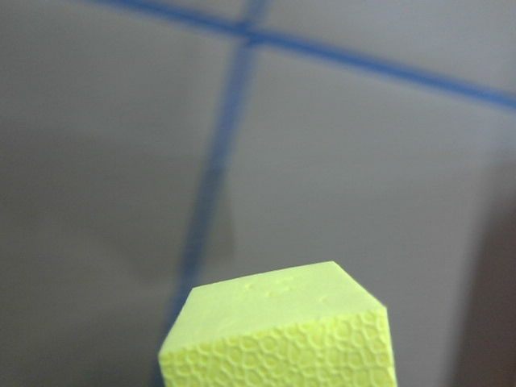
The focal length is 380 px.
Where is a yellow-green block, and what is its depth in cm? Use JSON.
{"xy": [234, 344], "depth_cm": 10.8}
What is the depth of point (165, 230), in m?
0.233
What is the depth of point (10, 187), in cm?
22.0
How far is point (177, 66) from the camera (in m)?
0.231
